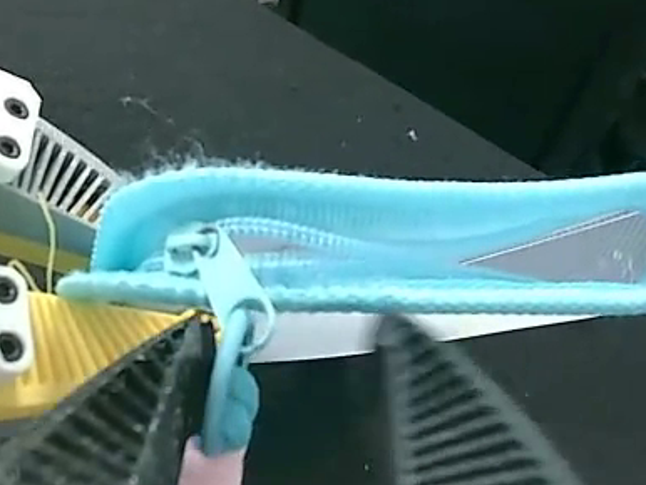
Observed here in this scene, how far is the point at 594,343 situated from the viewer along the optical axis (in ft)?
1.22

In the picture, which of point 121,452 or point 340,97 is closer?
point 121,452

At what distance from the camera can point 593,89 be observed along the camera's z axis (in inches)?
29.10

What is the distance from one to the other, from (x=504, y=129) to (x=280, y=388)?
0.56 m

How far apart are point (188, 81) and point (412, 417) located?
1.298 ft

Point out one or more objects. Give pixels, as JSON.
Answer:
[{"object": "pouch", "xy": [452, 250]}]

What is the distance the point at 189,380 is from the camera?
115 mm

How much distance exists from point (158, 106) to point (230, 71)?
0.07 meters

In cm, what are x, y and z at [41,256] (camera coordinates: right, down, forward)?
(-6.6, 0.3, 17.4)

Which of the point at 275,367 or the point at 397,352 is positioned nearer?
the point at 397,352

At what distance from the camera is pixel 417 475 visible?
91mm

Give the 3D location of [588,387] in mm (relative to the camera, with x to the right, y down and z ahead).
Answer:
(119, 65, 349)

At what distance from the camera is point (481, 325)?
364mm

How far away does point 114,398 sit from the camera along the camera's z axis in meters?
0.11

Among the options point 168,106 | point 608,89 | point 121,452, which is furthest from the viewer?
point 608,89

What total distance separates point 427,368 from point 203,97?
1.208ft

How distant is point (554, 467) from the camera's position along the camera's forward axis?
0.09 m

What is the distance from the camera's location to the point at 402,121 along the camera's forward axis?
48.7 centimetres
